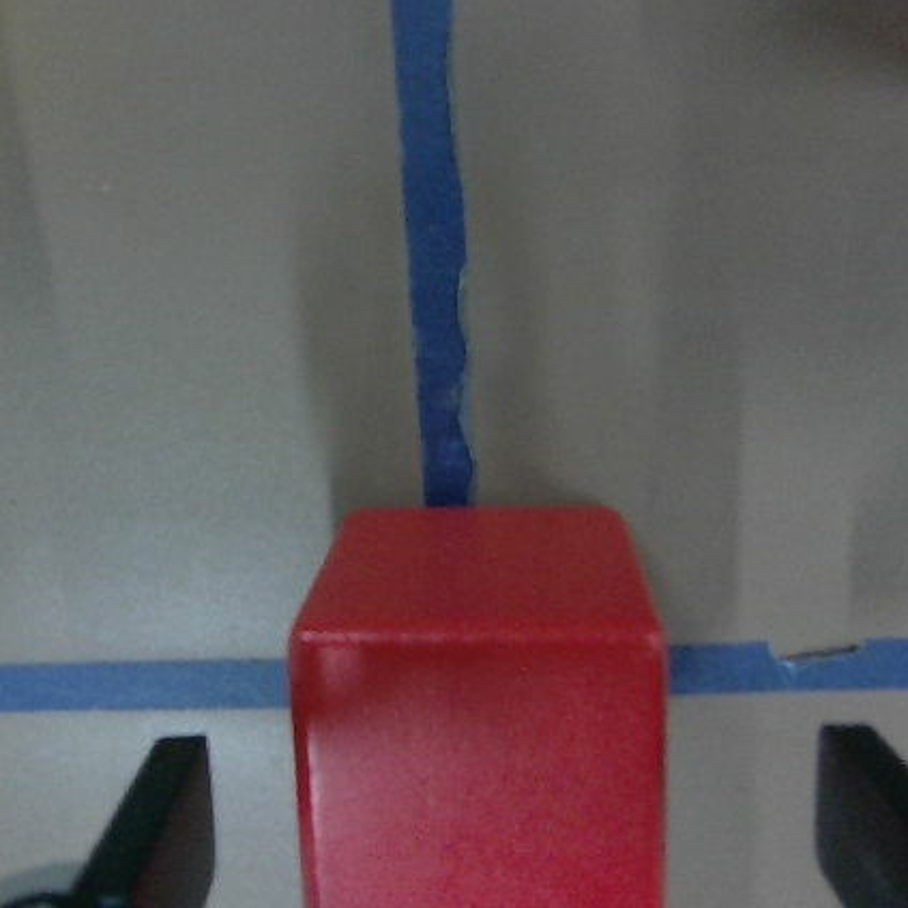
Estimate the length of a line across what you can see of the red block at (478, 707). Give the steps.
True span ~ 4.9 cm
Edges: (290, 707), (666, 707)
Span in pixels = 666 - 290 = 376 px
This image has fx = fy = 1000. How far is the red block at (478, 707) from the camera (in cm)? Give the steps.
Depth = focal length * true span / span in pixels = 1000 * 4.9 / 376 = 13.0 cm
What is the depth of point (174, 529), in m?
0.181
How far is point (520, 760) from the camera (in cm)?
13.1
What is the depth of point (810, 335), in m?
0.165
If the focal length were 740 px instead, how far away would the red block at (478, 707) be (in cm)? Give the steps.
Depth = focal length * true span / span in pixels = 740 * 4.9 / 376 = 9.6 cm
